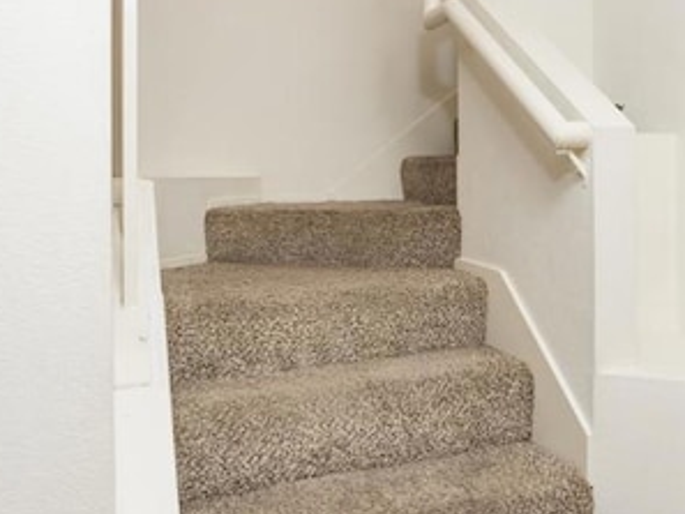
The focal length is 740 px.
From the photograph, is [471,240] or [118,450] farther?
[471,240]

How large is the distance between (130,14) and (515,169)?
3.69 feet

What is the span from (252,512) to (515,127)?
1.20 meters

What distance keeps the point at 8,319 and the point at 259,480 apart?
40.1 inches

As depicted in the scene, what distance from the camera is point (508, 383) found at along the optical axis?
2005mm

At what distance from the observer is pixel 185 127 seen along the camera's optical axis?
120 inches

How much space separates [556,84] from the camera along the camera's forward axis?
1.85 m

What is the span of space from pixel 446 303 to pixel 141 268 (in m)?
0.87

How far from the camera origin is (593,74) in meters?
2.36

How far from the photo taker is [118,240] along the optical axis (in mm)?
2071

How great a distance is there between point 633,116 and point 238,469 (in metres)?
1.47

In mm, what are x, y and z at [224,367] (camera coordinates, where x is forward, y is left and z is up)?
(2077, 295, -283)

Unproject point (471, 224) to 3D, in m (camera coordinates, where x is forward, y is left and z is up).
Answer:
(2.43, -0.43, 0.11)

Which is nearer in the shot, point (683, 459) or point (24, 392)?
point (24, 392)

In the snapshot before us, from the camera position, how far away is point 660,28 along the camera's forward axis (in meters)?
2.00

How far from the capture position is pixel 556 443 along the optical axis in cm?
190

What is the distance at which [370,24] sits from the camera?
10.6ft

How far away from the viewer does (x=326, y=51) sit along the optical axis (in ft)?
10.5

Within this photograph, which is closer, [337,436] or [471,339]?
[337,436]

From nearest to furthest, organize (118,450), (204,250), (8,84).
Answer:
1. (8,84)
2. (118,450)
3. (204,250)

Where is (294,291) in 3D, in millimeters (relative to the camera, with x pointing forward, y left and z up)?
(2200, 127, -92)

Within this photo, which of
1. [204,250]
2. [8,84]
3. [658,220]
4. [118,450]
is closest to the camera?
[8,84]

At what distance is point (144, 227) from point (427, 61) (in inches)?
68.6
